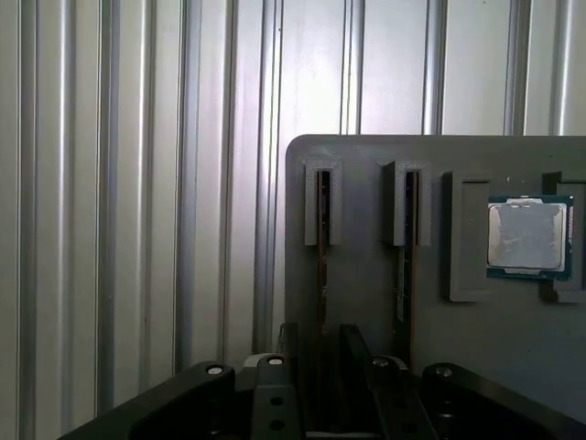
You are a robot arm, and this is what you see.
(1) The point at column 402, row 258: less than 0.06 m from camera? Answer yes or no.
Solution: No
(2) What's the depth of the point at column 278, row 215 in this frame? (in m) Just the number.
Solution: 0.173
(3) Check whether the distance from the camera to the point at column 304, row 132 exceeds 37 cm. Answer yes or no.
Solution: No
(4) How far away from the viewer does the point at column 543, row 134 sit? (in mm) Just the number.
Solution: 169
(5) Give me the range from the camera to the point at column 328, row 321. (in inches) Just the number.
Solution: 6.6
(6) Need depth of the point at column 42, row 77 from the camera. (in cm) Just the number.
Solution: 17.5
